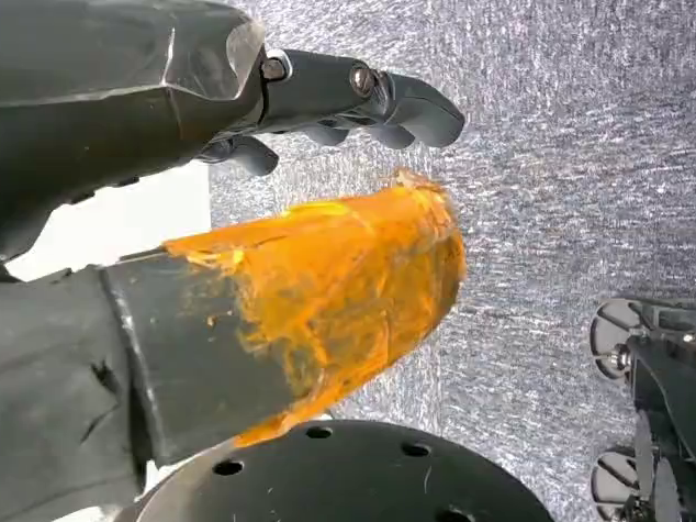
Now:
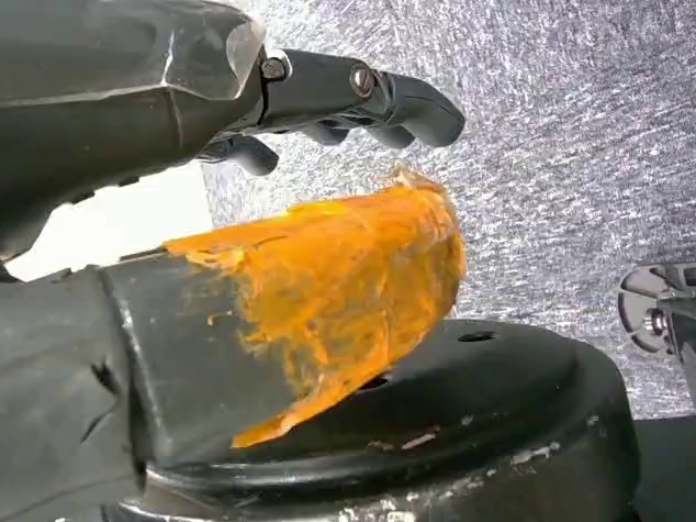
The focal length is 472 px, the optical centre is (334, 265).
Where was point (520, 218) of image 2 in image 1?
[516, 222]
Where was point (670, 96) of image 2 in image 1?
[690, 137]
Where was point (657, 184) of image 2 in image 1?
[655, 221]
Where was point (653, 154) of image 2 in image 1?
[659, 192]
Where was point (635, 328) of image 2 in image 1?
[600, 353]
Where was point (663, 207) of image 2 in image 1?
[656, 245]
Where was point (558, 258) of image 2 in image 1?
[544, 270]
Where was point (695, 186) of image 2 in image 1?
[690, 232]
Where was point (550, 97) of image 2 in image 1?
[572, 108]
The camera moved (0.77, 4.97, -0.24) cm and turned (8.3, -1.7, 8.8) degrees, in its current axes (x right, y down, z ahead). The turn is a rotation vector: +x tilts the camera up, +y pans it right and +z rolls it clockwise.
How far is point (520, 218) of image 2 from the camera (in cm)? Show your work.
In image 1: (516, 222)
Lens distortion: small
Corrected for the turn = (516, 222) rotated by (-8.3, 1.7, -8.8) degrees = (527, 262)
Disparity in y = 262 − 218 = 44 px
Pixels from centre = 262 − 265 = -3 px
Depth = (focal length × move down − pixels from centre × move ahead) ÷ disparity = (472 × 4.97 − (-3) × (-0.24)) ÷ 44 = (2345.84 − 0.72) ÷ 44 = 2345.12 ÷ 44 = 53.3 cm
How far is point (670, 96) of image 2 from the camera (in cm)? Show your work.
In image 1: (690, 137)
Lens distortion: small
Corrected for the turn = (690, 137) rotated by (-8.3, 1.7, -8.8) degrees = (680, 153)
Disparity in y = 153 − 96 = 57 px
Pixels from centre = 153 − 265 = -112 px
Depth = (focal length × move down − pixels from centre × move ahead) ÷ disparity = (472 × 4.97 − (-112) × (-0.24)) ÷ 57 = (2345.84 − 26.88) ÷ 57 = 2318.96 ÷ 57 = 40.7 cm
